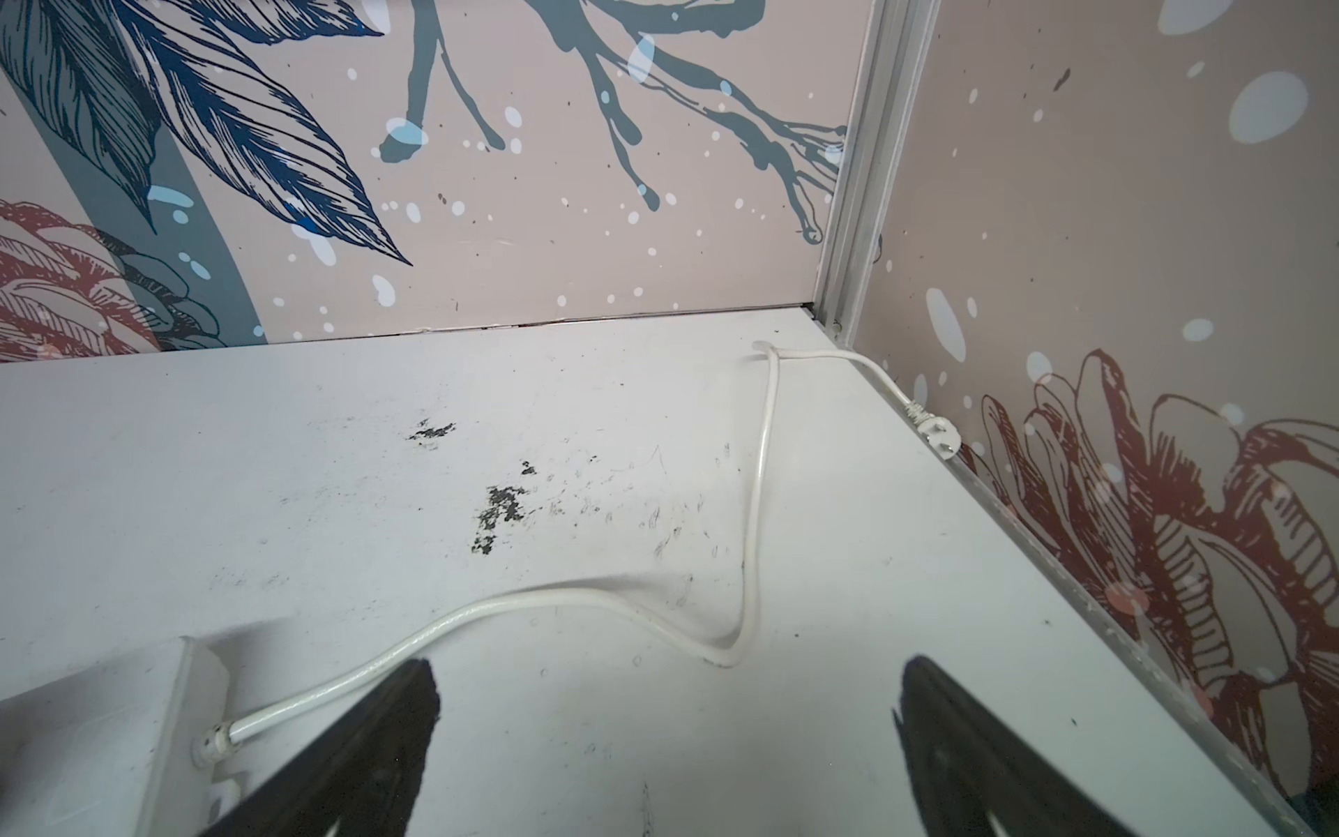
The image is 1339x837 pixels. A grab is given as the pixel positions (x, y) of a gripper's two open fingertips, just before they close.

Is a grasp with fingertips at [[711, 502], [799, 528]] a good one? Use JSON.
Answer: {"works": true}

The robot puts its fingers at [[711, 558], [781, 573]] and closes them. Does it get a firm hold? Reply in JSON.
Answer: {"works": false, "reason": "slips"}

